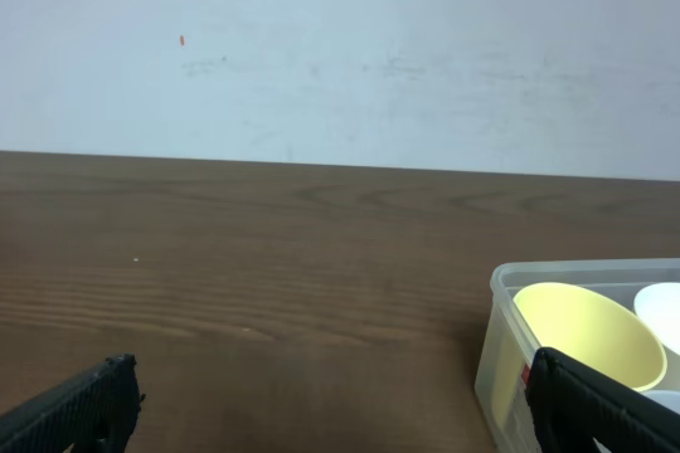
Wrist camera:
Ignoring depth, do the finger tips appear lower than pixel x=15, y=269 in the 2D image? yes
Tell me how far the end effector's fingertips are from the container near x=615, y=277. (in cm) 24.0cm
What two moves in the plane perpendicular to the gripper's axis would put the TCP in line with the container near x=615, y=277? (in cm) 18.1cm right, 6.7cm down
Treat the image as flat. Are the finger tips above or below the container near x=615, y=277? below
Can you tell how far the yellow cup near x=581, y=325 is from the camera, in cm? 24.5cm
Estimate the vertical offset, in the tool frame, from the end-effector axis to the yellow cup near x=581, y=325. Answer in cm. 8.9cm down
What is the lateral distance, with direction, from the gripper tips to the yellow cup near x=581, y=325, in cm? 15.5cm right
